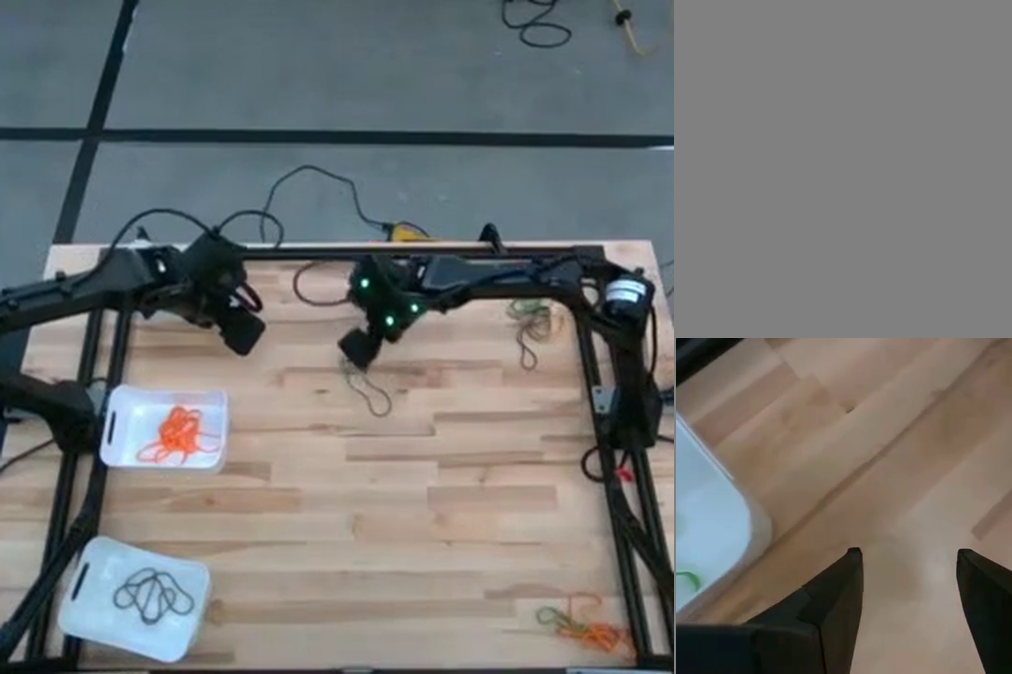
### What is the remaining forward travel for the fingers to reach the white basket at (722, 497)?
approximately 10.9 cm

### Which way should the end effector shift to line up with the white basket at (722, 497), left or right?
left

